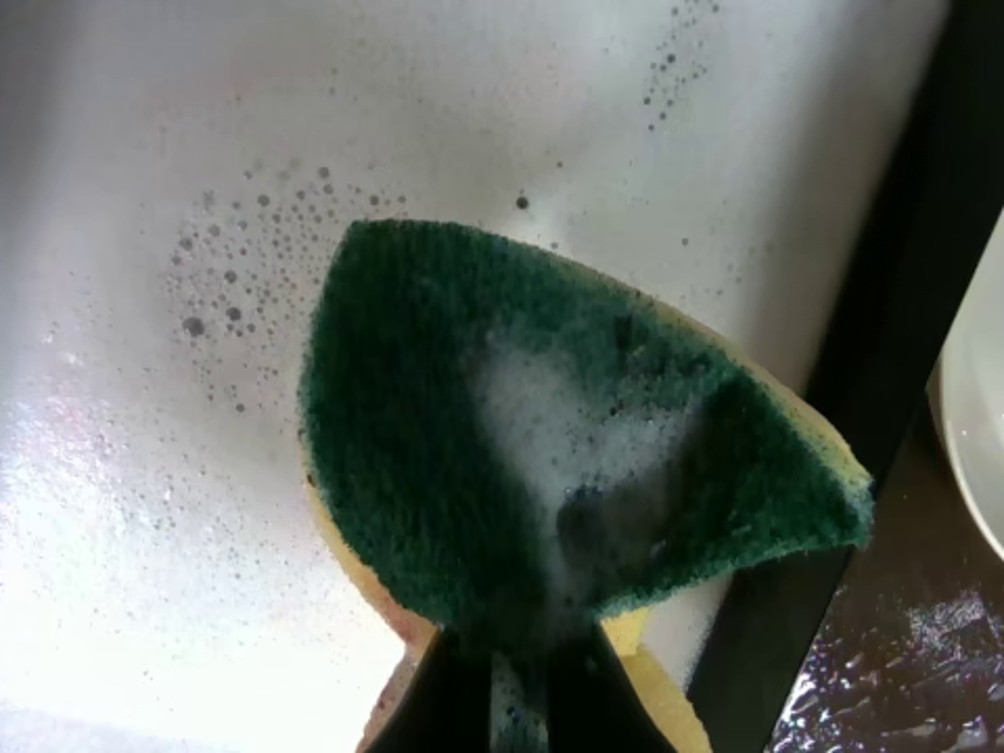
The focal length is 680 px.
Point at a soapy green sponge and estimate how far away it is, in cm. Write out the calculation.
Pixel: (563, 461)
Edge pixels: (511, 646), (637, 291)
Span in the image = √((637 - 511)² + (646 - 291)²) = 377 px
Actual span ≈ 4.5 cm
Distance from the camera = focal length · actual span / span in the image = 680 · 4.5 / 377 = 8.1 cm
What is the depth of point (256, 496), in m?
0.15
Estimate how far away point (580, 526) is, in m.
0.08
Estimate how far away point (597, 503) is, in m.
0.08
